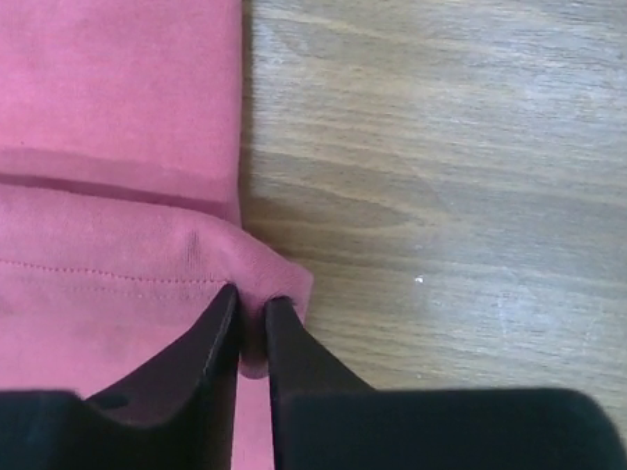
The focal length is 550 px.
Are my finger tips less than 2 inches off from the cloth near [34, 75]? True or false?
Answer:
False.
